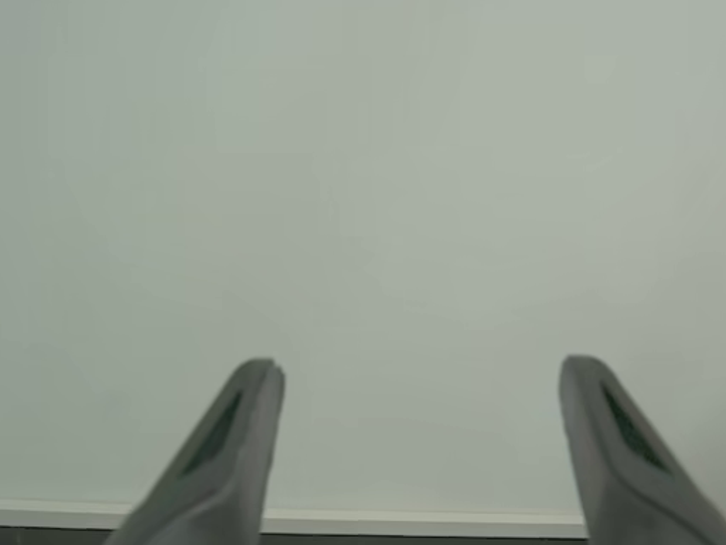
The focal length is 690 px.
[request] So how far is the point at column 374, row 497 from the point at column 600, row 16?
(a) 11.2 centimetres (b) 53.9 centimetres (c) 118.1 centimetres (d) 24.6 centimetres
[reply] b
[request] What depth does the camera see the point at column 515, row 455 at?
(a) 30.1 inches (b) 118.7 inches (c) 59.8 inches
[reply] a
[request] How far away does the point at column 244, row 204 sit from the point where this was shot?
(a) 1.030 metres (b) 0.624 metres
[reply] b
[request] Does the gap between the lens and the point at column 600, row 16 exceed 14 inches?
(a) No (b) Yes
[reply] b
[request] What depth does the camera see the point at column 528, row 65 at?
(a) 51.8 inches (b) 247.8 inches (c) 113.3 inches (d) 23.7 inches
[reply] d
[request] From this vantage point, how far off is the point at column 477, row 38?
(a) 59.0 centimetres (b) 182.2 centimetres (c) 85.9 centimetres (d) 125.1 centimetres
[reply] a
